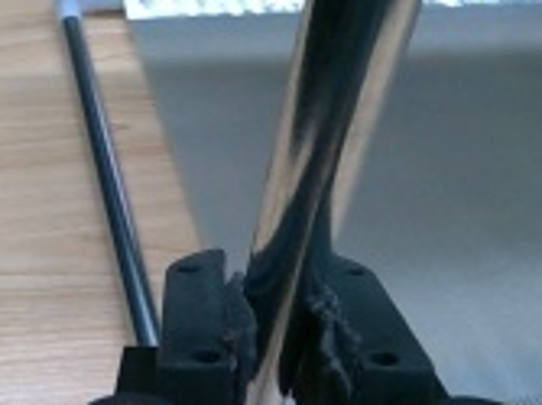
The camera is separated from the shiny upright leg seen at x=352, y=63 by 0.074 m.
The spot at x=537, y=270 sits 0.251 m from the camera.
The distance between the lens and the spot at x=527, y=105 is 0.330 m.
Looking through the camera, the spot at x=8, y=134 is about 0.255 m away.
The spot at x=238, y=46 is at a depth of 0.325 m.
From the viewpoint of this photo, the spot at x=183, y=166 is 0.258 m away.
Comparing how far the spot at x=124, y=14 and the spot at x=439, y=328 are from the camera, the farther is the spot at x=124, y=14.
The segment joining the shiny upright leg seen at x=352, y=63 and the spot at x=537, y=270 has a length of 0.200 m.
